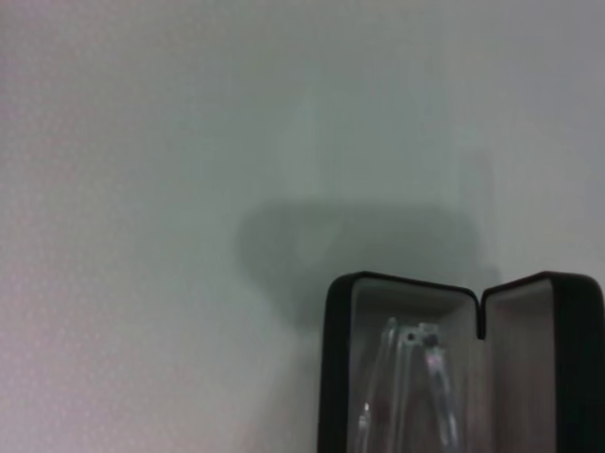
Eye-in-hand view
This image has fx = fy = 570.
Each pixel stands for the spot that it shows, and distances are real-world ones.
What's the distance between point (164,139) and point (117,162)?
19 mm

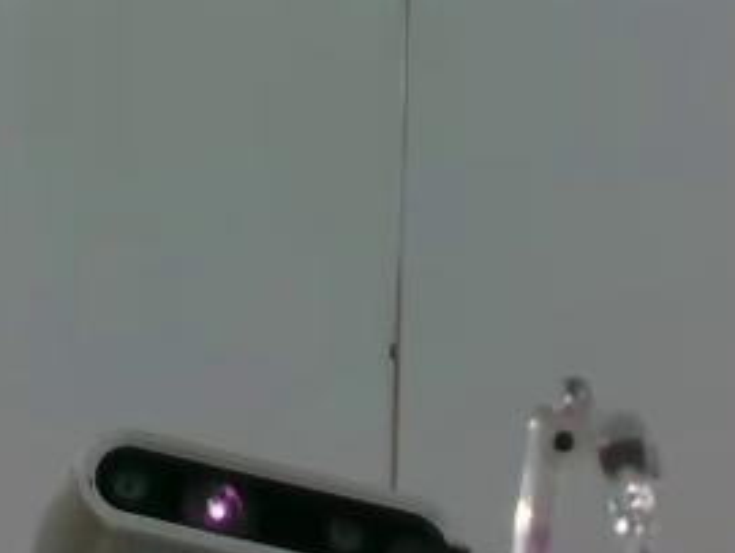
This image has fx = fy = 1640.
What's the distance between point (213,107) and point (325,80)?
53 mm

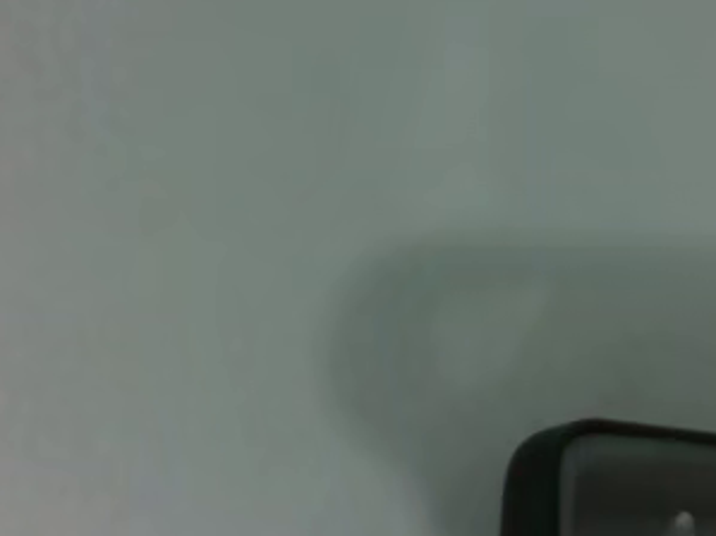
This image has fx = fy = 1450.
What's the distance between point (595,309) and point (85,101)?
83 mm

